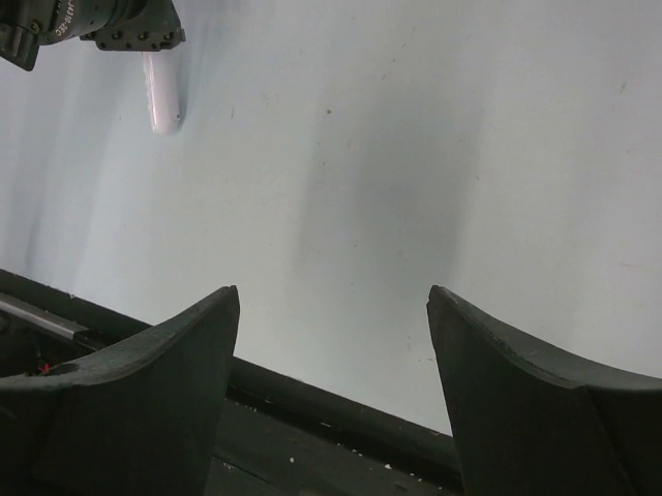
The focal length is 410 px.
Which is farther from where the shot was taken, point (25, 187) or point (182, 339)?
point (25, 187)

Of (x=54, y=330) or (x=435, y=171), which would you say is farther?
(x=54, y=330)

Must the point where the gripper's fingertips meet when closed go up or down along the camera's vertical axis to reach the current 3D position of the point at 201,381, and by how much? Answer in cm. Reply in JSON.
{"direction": "down", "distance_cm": 1.9}

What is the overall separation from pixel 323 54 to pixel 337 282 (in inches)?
8.33

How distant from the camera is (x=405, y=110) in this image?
13.57 inches

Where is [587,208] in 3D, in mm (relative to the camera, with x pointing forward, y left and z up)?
(295, -185, 31)

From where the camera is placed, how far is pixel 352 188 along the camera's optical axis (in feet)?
1.18

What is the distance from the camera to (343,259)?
0.36 metres

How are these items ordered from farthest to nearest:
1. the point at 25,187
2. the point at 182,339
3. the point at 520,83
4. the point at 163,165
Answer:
the point at 25,187
the point at 163,165
the point at 520,83
the point at 182,339

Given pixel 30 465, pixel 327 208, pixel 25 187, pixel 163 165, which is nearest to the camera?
pixel 30 465

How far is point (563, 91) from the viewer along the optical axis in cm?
30.2

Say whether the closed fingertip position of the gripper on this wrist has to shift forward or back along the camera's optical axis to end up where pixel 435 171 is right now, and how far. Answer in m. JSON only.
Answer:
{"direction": "forward", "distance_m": 0.186}

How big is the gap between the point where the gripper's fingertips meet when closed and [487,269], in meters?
0.21

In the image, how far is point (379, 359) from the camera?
1.147ft

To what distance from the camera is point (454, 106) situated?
331mm

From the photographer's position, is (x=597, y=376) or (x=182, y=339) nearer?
(x=597, y=376)

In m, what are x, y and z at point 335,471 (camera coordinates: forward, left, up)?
(0.358, 0.000, -0.197)

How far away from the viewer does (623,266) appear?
0.940 feet

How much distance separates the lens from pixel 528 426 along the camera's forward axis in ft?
0.24

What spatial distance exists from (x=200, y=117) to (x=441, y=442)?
38.5cm

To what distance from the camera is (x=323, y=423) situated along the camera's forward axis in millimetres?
367

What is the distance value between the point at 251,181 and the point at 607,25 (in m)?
0.32

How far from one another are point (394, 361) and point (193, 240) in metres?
0.24

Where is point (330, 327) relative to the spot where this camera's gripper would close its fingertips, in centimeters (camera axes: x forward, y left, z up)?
(21.7, 0.3, -5.2)

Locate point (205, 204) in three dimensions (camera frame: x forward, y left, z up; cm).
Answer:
(41.5, 13.4, 4.8)

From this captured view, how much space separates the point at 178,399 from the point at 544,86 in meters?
0.33

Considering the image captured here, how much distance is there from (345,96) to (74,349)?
421mm
